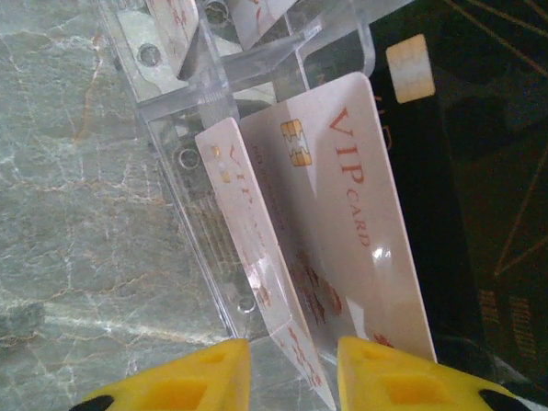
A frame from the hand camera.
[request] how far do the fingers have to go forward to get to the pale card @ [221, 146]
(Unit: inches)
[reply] 1.1 inches
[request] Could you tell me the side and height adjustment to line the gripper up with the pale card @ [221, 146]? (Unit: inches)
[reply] left by 0.8 inches, up by 1.9 inches
